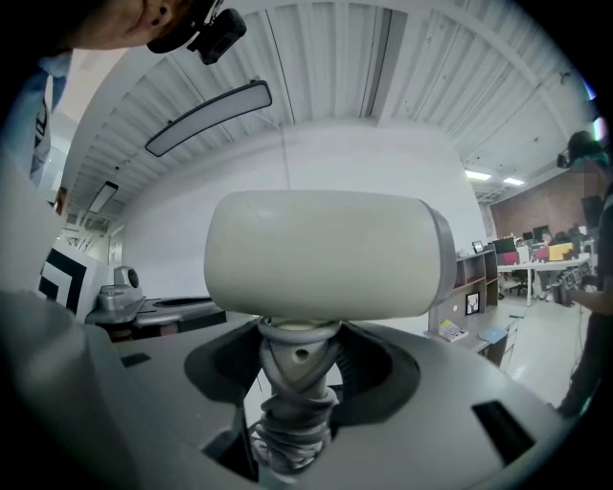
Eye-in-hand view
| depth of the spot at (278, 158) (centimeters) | 117.8 |
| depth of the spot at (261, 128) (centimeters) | 124.1 |
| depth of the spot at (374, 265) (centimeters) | 6.0 |
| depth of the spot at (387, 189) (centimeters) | 104.0 |
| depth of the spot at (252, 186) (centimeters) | 116.1 |
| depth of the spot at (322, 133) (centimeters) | 117.9 |
